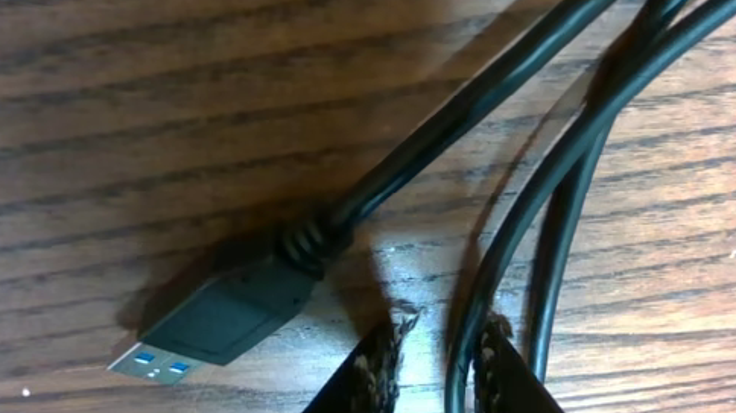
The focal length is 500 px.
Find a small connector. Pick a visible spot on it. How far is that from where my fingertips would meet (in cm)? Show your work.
Where the fingertips would meet: pixel (436, 350), depth ~ 9.5 cm
Small connector: pixel (146, 363), depth ~ 8.5 cm
Ahead = object depth - fingertip depth = 8.5 - 9.5 = -1.0 cm
Right of the fingertips ~ -5.0 cm
Down from the fingertips ~ -0.1 cm
Distance = sqrt(ahead**2 + right**2 + down**2) = sqrt((-1.0)**2 + (-5.0)**2 + (-0.1)**2) = 5.1 cm
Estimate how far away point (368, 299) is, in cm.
9.1
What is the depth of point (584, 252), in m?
0.093
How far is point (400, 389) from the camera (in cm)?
10.2
